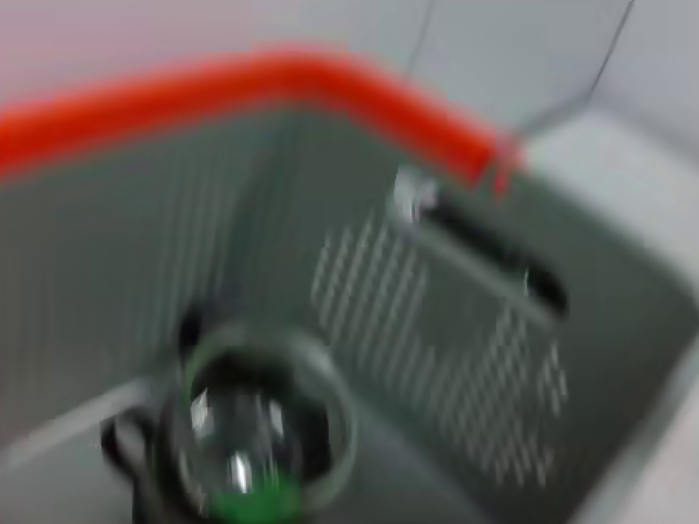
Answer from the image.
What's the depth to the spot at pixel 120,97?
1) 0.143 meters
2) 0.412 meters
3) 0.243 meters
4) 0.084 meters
2)

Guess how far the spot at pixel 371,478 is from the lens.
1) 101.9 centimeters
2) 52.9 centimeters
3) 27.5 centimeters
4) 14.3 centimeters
2)

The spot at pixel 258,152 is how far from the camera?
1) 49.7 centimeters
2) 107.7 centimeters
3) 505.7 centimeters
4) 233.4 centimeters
1)

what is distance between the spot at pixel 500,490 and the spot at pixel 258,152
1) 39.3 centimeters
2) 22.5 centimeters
2)

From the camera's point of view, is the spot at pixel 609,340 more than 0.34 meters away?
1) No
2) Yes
2)

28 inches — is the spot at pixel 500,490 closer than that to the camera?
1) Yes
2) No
1)

